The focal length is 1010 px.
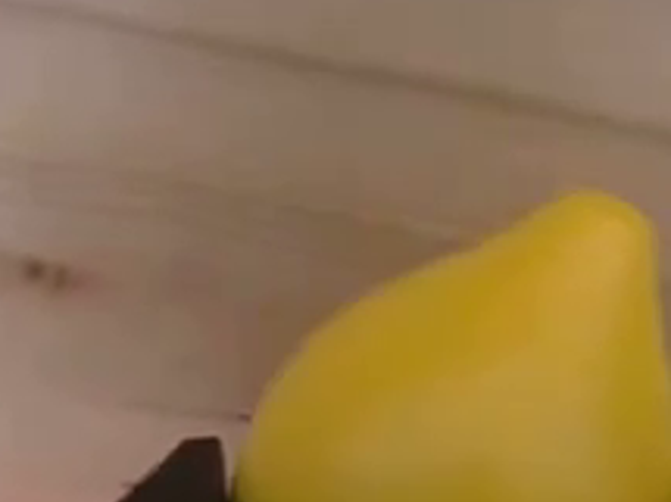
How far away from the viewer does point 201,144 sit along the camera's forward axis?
0.117m

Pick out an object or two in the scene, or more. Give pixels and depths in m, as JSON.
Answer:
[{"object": "yellow lemon-shaped fruit", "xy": [457, 478], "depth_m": 0.086}]

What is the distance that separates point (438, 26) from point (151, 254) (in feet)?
0.137

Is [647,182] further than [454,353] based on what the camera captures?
Yes

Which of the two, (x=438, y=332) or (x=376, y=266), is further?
(x=376, y=266)

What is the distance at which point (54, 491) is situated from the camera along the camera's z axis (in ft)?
0.425

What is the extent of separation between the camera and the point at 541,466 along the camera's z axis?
0.086 meters

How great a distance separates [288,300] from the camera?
121 mm

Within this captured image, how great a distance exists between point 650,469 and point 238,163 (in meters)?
0.056

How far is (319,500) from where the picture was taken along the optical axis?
0.089 metres

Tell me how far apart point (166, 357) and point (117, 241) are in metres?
0.015

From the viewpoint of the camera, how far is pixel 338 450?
0.089 m

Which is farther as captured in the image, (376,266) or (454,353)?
(376,266)

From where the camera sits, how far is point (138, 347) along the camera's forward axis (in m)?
0.124

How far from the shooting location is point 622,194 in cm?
11.4

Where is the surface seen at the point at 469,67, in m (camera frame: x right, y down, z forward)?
(0.015, -0.020, 0.112)

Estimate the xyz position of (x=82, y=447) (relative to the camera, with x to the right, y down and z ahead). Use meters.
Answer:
(-0.032, 0.025, 0.128)
